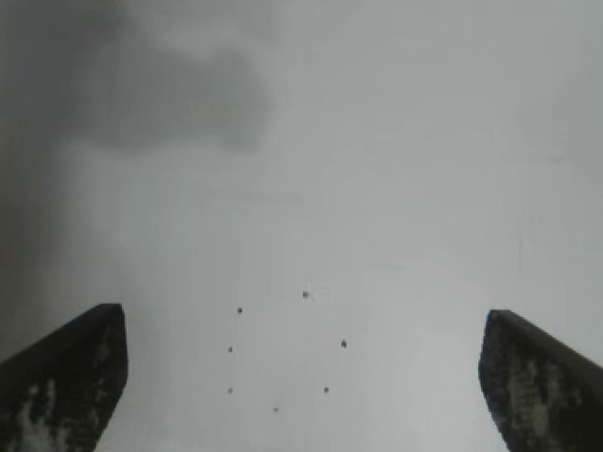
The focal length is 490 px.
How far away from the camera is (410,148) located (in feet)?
1.089

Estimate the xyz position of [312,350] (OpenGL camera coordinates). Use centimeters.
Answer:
(0.8, -8.6, -33.8)

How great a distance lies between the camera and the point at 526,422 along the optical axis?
0.102 m

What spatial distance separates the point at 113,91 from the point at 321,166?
14.9cm

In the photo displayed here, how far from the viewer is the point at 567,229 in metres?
0.334

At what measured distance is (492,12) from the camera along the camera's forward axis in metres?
0.330

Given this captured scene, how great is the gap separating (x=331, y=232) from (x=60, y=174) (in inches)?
7.37

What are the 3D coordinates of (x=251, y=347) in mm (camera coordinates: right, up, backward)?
(-34, -84, -338)

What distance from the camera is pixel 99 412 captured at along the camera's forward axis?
108 millimetres

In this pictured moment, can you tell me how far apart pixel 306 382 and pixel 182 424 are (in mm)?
89

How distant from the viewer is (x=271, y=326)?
1.106 ft

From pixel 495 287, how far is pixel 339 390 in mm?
128

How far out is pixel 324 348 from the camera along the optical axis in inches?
13.29

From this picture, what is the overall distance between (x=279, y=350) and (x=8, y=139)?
23.3cm

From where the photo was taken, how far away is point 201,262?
336 millimetres

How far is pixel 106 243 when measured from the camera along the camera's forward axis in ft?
1.101

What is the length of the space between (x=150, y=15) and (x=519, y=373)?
32.1 cm

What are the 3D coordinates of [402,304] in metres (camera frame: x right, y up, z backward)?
(0.069, -0.054, -0.336)
